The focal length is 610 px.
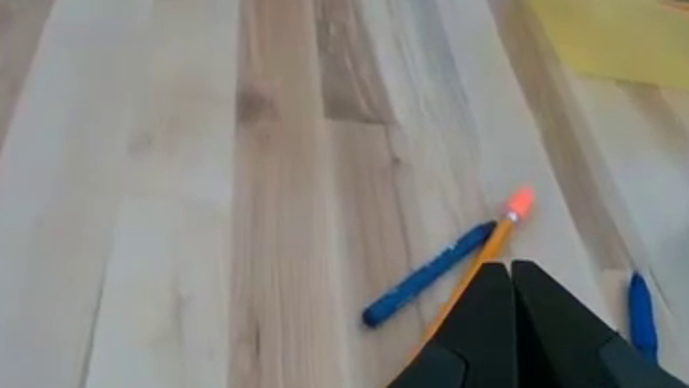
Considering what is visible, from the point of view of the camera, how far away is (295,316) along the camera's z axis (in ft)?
0.779

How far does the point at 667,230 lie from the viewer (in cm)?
32.7

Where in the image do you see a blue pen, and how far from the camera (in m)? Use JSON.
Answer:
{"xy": [426, 282], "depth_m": 0.258}

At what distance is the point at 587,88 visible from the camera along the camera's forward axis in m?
0.396

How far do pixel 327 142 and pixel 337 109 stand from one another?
0.085 ft

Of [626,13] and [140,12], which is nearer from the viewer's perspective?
[140,12]

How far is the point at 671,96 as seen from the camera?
0.424m

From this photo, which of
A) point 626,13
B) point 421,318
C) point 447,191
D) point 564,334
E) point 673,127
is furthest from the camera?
point 673,127

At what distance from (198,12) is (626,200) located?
26.2 cm

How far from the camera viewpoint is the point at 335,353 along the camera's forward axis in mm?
232

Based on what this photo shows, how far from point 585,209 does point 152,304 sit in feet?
0.730

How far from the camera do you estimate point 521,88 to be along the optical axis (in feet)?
1.231

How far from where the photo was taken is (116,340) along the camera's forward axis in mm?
216

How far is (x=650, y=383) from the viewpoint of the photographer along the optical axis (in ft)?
0.190

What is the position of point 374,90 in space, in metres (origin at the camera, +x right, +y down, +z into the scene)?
(0.017, -0.057, 0.334)

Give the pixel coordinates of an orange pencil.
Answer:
(473, 273)

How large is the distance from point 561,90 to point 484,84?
0.060 metres

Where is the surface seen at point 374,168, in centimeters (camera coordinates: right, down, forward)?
(1.6, -1.2, 29.7)

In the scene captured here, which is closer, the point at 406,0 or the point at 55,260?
the point at 55,260
